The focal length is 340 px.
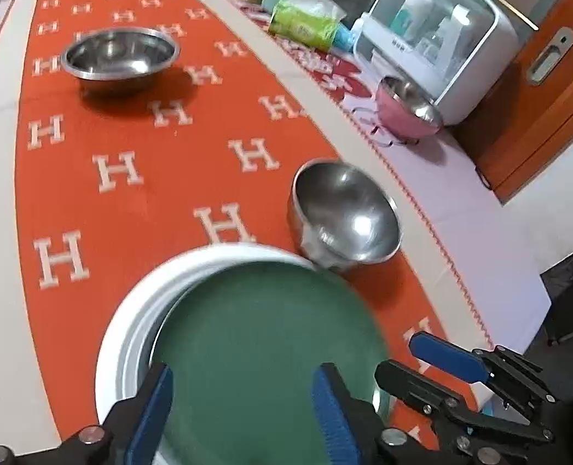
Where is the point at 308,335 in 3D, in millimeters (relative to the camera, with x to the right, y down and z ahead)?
(17, 75, 238)

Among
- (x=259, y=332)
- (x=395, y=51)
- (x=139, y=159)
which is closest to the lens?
(x=259, y=332)

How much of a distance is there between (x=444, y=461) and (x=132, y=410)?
0.087 m

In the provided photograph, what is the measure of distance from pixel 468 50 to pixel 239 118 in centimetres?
41.3

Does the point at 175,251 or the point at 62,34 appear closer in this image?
the point at 175,251

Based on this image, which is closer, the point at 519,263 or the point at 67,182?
the point at 67,182

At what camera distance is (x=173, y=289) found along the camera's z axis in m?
0.234

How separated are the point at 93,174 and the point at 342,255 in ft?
0.789

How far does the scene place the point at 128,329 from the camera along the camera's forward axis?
20.4 cm

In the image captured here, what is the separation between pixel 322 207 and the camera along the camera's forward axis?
312mm

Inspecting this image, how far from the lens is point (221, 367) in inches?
8.10

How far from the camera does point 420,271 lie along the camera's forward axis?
0.367 metres

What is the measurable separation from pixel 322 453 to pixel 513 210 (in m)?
0.598

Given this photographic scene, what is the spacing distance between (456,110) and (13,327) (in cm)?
72.9

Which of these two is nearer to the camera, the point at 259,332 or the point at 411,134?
the point at 259,332

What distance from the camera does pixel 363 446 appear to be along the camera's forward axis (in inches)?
2.76

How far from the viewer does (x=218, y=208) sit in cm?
31.1

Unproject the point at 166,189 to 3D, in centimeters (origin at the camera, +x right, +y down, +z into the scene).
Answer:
(-11.1, -4.3, 30.2)

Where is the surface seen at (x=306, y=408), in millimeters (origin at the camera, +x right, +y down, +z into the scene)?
(17, 121, 213)

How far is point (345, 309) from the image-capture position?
25.3cm

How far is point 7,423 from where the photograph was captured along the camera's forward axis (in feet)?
0.476

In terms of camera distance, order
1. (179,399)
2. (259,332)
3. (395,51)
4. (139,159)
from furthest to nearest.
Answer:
(395,51) > (139,159) > (259,332) > (179,399)

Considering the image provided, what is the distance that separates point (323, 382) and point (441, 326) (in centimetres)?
28.8
